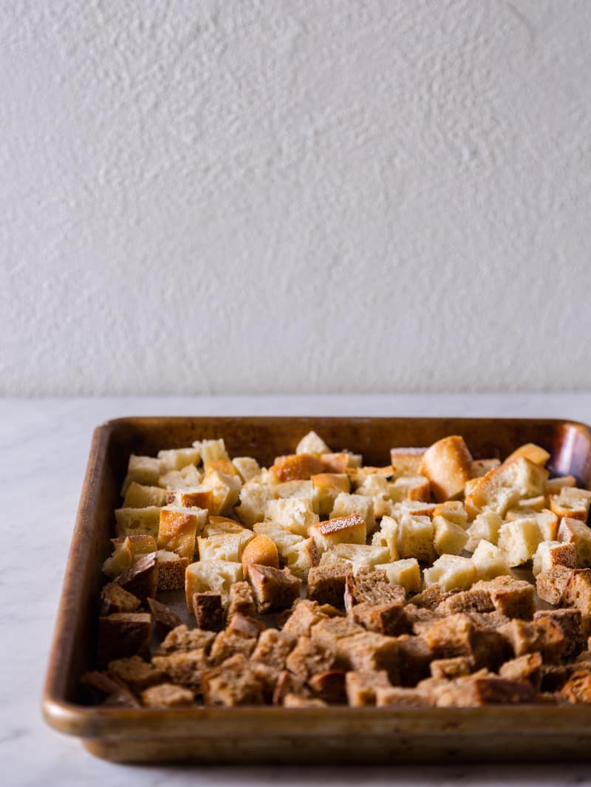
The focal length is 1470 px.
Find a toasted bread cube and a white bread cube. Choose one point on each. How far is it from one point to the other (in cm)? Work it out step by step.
Toasted bread cube: at (506, 487), depth ≈ 67.4 cm
White bread cube: at (356, 556), depth ≈ 62.1 cm
Gap in the image plane ≈ 7.5 cm
Depth gap = 67.4 - 62.1 = 5.3 cm
Straight-line distance = sqrt(gap in the image plane^2 + depth gap^2) = sqrt(7.5^2 + 5.3^2) = 9.2 cm
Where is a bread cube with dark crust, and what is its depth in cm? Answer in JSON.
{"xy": [535, 638], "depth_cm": 54.2}
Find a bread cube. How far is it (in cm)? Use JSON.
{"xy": [447, 467], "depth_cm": 68.4}
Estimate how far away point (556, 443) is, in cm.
71.9
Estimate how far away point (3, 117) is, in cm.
74.4
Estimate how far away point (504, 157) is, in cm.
76.6
